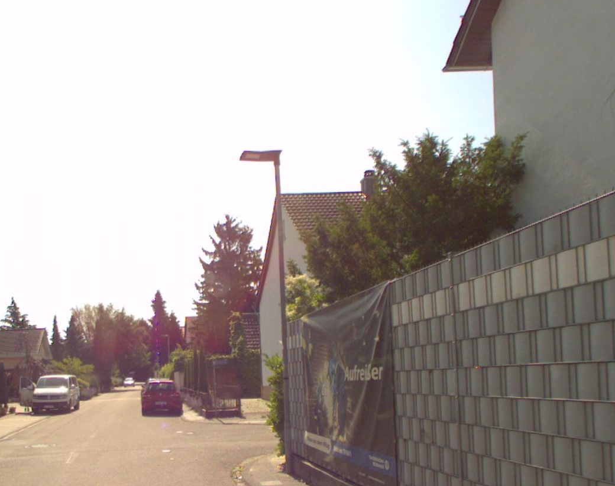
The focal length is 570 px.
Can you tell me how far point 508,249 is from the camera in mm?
4080

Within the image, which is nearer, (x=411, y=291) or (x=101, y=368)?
(x=411, y=291)

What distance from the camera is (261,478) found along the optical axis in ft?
26.2

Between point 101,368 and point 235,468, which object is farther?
point 101,368

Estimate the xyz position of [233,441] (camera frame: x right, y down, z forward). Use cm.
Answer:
(-165, 449, 1286)

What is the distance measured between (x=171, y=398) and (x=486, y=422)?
68.5ft

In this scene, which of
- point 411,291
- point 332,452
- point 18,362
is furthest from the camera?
point 18,362

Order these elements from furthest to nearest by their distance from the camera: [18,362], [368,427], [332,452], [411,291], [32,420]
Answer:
[18,362]
[32,420]
[332,452]
[368,427]
[411,291]

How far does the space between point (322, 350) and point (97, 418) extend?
56.2 ft

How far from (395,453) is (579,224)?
2.73 m

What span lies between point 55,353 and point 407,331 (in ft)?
209

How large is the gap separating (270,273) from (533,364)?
25.6 meters

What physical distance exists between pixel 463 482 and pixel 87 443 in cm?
1094

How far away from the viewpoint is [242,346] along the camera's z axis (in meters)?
36.2

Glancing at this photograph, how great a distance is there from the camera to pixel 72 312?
229ft

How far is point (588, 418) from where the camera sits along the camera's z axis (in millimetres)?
3357

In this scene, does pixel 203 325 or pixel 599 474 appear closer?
pixel 599 474

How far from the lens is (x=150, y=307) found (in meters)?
74.3

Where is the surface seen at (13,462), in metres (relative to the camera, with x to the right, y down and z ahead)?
(-5.66, 4.07, 9.70)

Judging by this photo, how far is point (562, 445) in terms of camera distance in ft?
11.4

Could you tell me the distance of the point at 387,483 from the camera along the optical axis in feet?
18.2

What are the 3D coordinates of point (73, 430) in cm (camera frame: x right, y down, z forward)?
(-744, 575, 1672)

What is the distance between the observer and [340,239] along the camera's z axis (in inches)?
424
